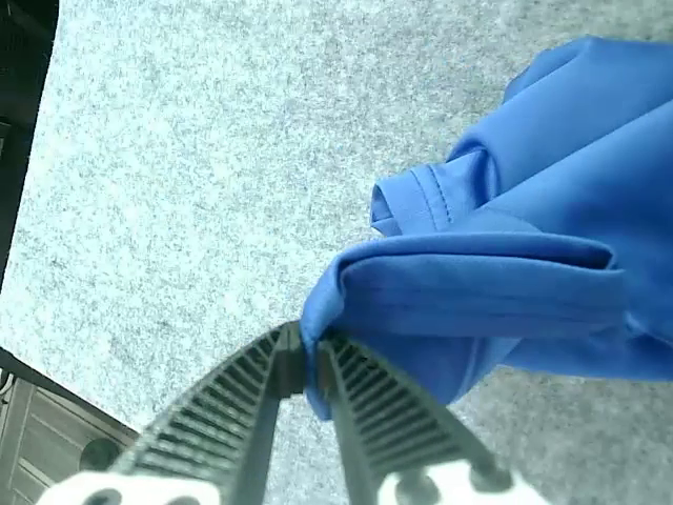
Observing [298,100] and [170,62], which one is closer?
[298,100]

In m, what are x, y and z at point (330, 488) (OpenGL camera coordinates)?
(-0.002, -0.133, -0.270)

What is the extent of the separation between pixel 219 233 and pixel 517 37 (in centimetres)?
19.8

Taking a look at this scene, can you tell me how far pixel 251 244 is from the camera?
0.291 m

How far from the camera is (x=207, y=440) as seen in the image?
0.289 feet

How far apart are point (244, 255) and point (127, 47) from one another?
0.169 m

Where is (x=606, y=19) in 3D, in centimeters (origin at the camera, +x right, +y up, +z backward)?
(12.5, 10.8, -21.9)

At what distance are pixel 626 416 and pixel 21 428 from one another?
1607mm

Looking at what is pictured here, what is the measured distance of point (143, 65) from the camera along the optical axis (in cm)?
32.0

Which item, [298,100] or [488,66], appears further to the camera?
[298,100]

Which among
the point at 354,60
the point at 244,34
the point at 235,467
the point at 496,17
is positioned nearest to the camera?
the point at 235,467

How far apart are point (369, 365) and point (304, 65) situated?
0.214m

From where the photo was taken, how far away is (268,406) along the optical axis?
106mm

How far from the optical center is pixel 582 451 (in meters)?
0.221

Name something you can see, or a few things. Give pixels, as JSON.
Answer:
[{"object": "blue shirt", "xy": [505, 274]}]

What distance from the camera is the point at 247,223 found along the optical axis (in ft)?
0.956

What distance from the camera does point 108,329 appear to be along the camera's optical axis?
0.331m

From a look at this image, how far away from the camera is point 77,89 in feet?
1.125
